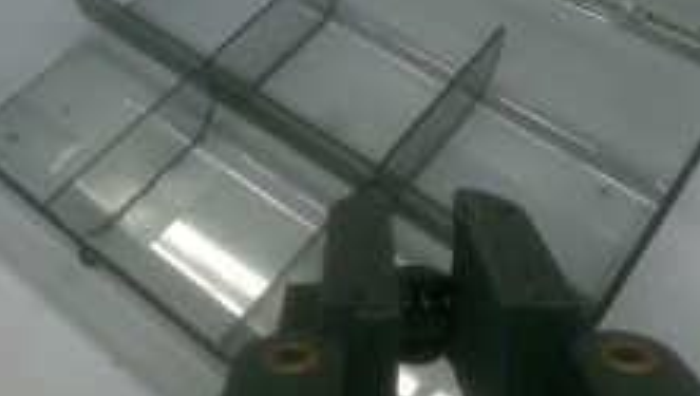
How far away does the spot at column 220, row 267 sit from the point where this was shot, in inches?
about 7.3 inches

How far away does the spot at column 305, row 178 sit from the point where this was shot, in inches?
about 7.8 inches

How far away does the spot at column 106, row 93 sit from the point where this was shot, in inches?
about 8.5 inches

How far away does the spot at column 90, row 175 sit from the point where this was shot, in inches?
about 7.9 inches

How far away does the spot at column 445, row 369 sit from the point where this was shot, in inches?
about 6.8 inches

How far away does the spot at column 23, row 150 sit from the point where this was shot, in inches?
about 8.2 inches

